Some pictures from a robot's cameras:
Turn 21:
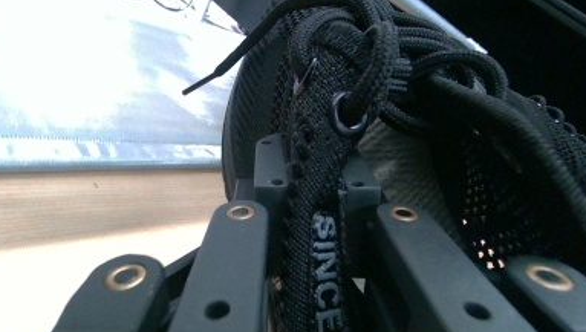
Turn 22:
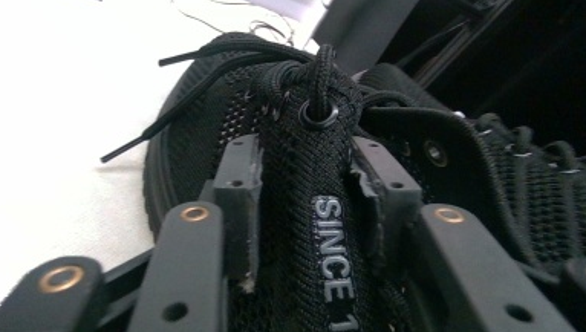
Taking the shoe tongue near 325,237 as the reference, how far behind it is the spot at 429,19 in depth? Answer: 102.2 cm.
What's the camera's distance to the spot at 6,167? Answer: 30.1 cm.
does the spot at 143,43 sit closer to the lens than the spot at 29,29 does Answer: Nope.
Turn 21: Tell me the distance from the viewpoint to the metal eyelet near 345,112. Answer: 9.1 cm.
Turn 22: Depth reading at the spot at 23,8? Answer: 42.3 cm.
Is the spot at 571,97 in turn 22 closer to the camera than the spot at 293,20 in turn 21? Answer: Nope.
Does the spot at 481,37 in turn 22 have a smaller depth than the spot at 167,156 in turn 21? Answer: Nope.
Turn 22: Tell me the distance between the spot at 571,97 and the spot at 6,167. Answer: 126.9 cm.
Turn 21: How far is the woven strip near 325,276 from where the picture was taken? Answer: 7.8 cm.
